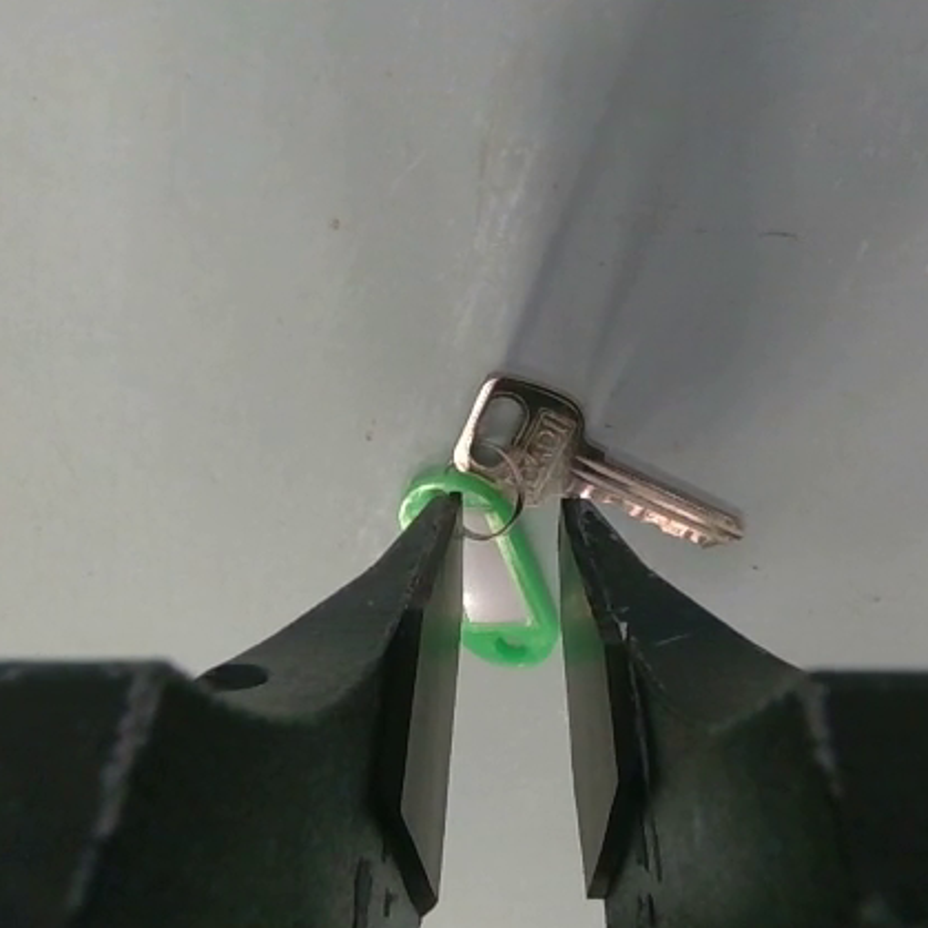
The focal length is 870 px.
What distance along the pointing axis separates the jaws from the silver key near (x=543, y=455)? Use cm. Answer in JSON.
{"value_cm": 1.3}
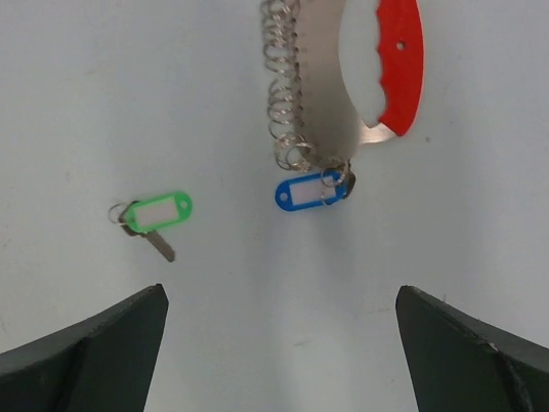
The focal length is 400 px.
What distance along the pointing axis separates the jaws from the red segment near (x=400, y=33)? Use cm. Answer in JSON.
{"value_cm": 20.3}
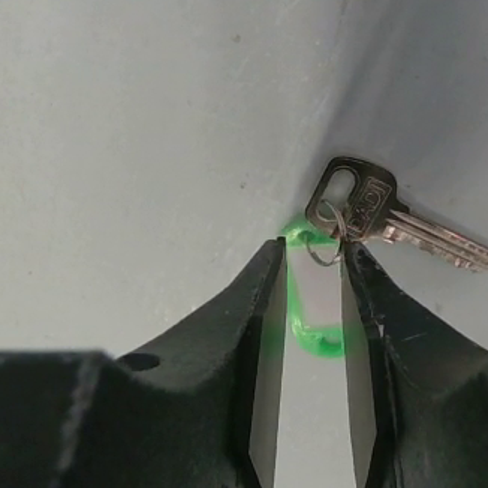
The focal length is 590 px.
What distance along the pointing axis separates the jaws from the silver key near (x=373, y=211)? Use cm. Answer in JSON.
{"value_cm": 1.2}
